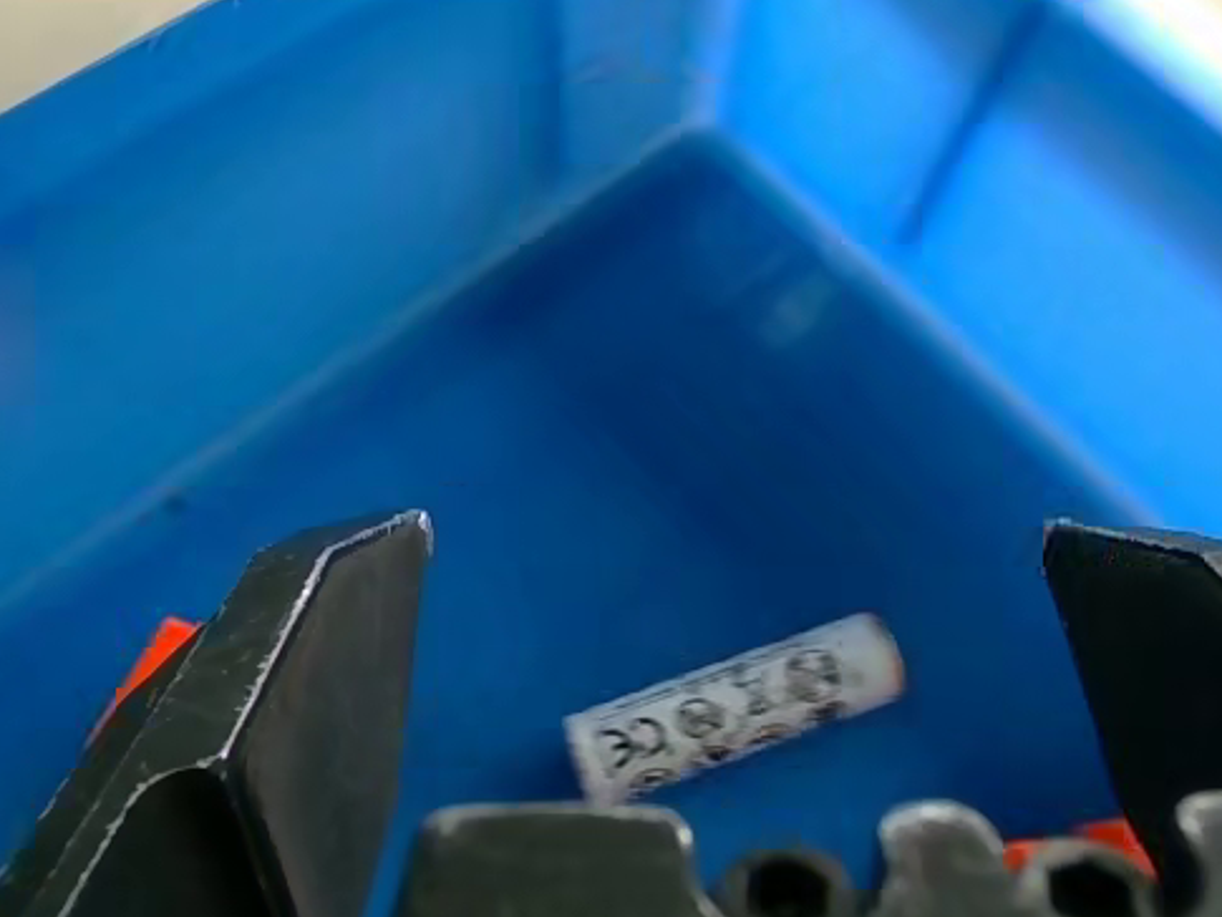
**the silver battery, width
A. 0.6 inches
B. 1.2 inches**
A

**What's the depth of the silver battery in this frame?
A. 6.6 inches
B. 4.5 inches**
A

**What length does the silver battery have?
A. 0.6 inches
B. 2.4 inches
C. 0.9 inches
D. 1.5 inches**
B

